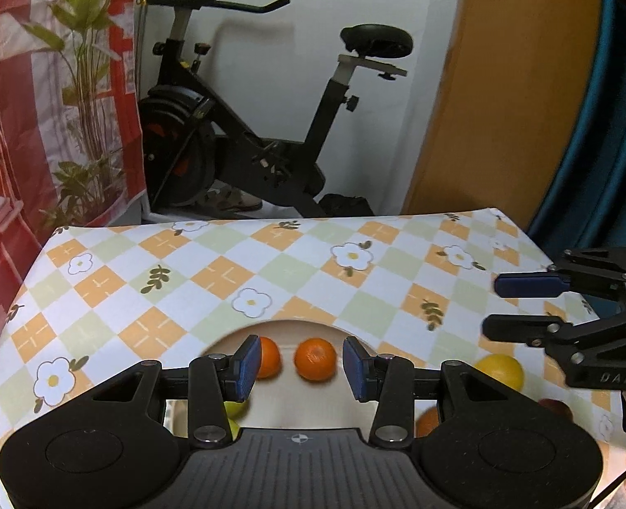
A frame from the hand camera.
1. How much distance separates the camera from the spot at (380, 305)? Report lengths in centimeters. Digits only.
35
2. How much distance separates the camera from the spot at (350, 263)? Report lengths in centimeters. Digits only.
40
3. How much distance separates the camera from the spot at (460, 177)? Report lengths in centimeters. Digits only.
60
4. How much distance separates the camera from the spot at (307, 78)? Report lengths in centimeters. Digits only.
104
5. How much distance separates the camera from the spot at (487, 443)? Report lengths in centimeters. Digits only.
5
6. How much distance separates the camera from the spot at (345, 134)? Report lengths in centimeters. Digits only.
116
